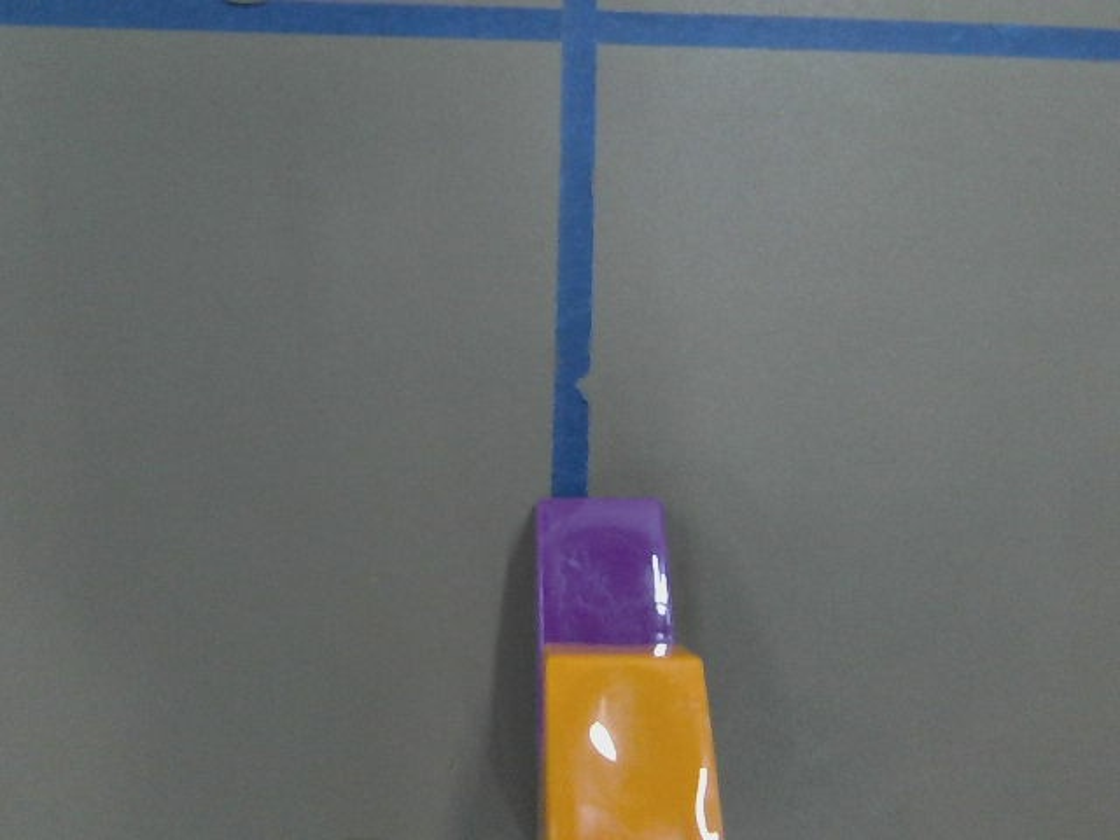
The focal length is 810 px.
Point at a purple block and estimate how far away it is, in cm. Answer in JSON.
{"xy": [601, 546], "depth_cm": 18.9}
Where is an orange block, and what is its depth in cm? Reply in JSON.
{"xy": [627, 756], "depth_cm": 15.0}
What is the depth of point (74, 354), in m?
0.216
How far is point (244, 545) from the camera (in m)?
0.212
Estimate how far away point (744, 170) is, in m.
0.228
